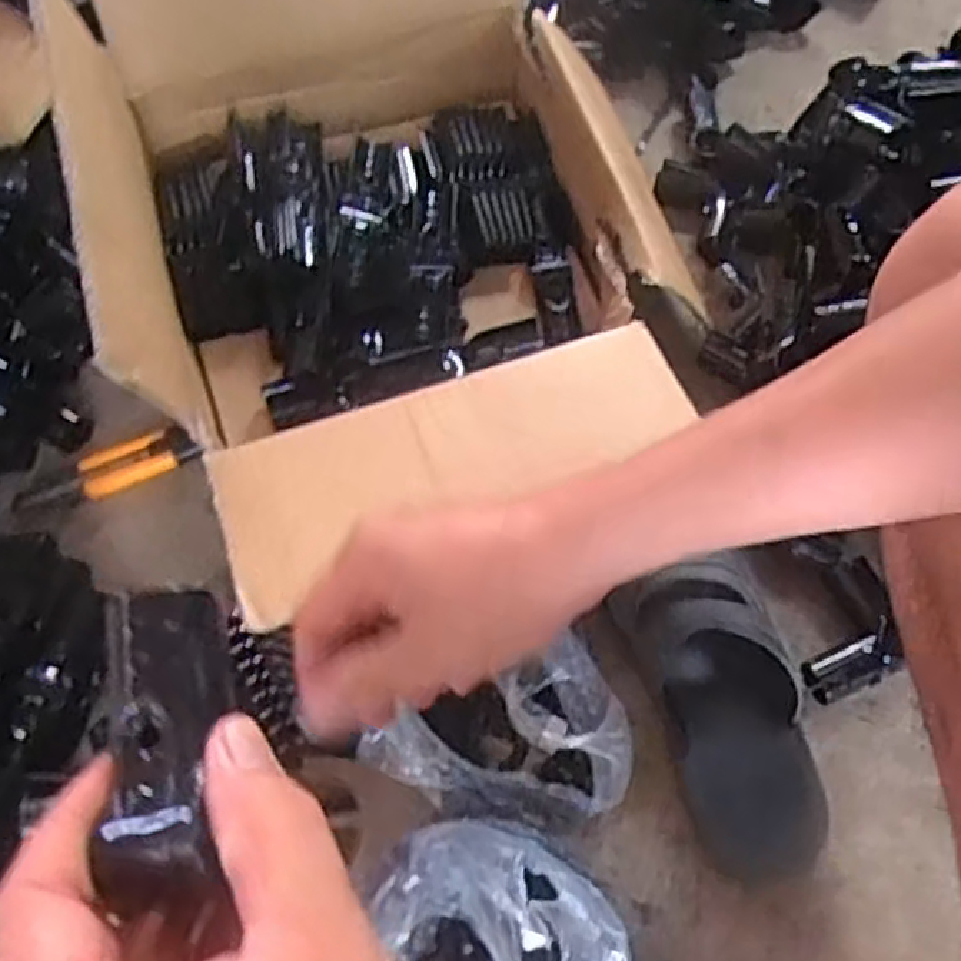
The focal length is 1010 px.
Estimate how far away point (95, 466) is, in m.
0.752
